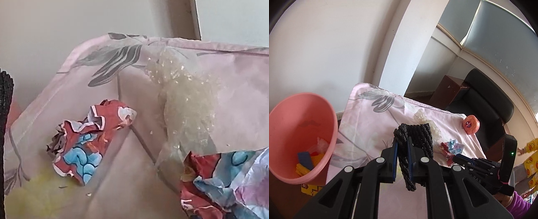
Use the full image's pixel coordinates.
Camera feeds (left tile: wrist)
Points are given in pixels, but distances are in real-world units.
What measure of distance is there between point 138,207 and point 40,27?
677 millimetres

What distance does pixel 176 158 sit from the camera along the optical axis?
0.597ft

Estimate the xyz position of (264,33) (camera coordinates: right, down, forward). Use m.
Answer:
(0.330, -0.216, 0.602)

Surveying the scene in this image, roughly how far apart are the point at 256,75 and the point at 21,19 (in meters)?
0.68

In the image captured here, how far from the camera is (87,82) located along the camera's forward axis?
33.3 cm

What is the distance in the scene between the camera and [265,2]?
54.7 cm

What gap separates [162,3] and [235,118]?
0.56 m

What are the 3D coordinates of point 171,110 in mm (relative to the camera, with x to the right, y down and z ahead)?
(26, 1, 181)

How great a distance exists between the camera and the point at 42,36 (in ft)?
2.34

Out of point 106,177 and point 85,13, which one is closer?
point 106,177

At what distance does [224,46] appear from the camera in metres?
0.28

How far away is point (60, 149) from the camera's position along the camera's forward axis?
204 millimetres

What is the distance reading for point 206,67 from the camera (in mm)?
262

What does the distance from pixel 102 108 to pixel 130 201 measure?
0.282ft

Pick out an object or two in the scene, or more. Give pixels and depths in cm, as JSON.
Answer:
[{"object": "large crumpled wrapper", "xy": [263, 202], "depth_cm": 11.2}, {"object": "smaller crumpled wrapper", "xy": [87, 144], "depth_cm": 20.7}]

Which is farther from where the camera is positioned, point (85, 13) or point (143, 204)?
point (85, 13)

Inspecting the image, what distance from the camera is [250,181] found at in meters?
0.12
